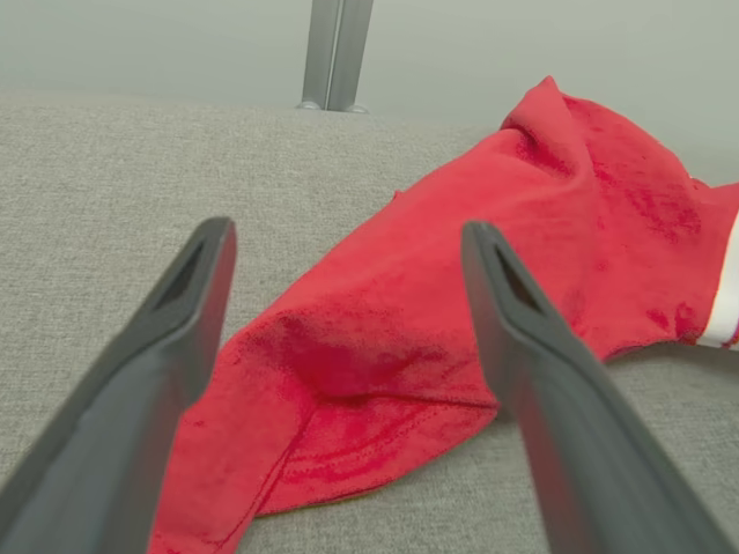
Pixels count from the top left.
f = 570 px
At what distance from the camera does the spot at pixel (658, 376) appear, in cm? -> 25.8 centimetres.
Camera-to-spot at pixel (725, 22) range, in cm? -> 75.0 centimetres.
Determine the distance from the spot at pixel (312, 26) to the spot at pixel (152, 133). Give it in cm. -> 39.2 centimetres.
Give me the range from the camera to the spot at pixel (312, 26). Give it in cm. -> 66.3 centimetres.
Say how much deeper the spot at pixel (231, 56) sits than the spot at pixel (509, 310). Give it in cm. -> 58.4 centimetres.
Which is at less depth: the spot at pixel (152, 133) or the spot at pixel (272, 255)? -> The spot at pixel (272, 255).
Estimate, in the real 3D scene, the distance from the spot at pixel (725, 22) to the spot at pixel (658, 376). Give it in cm. -> 72.1 centimetres.
